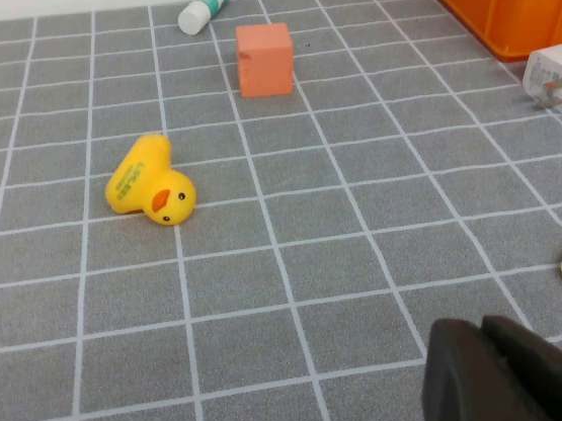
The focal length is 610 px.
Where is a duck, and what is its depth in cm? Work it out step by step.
Pixel: (144, 184)
Endpoints: (121, 161), (193, 209)
Size in the image = √((193 - 121)² + (209 - 161)²) = 87 px
True size ≈ 4.5 cm
Distance from the camera = focal length · true size / size in the image = 610 · 4.5 / 87 = 31.6 cm
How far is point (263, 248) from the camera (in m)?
0.317
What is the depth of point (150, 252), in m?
0.320
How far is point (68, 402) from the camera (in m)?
0.256
